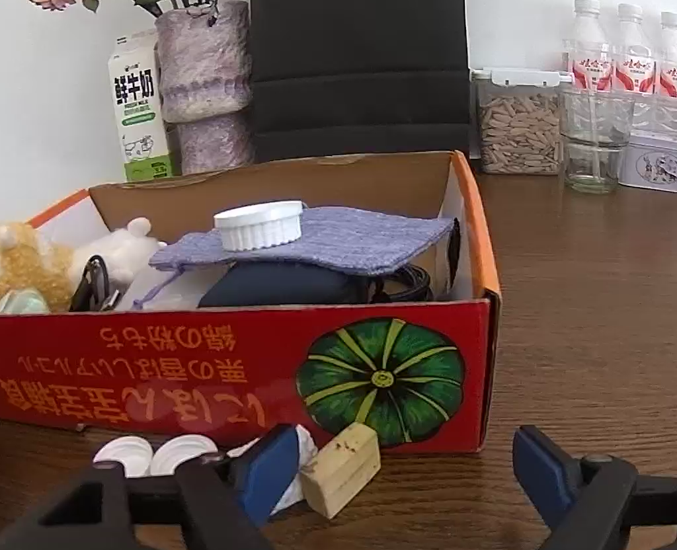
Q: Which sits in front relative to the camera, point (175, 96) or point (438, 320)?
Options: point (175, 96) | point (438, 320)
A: point (438, 320)
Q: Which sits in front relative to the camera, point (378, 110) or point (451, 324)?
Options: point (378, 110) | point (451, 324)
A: point (451, 324)
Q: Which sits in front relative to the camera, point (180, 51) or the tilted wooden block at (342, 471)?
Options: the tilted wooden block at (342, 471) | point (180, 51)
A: the tilted wooden block at (342, 471)
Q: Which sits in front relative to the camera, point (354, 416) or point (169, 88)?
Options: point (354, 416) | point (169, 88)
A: point (354, 416)
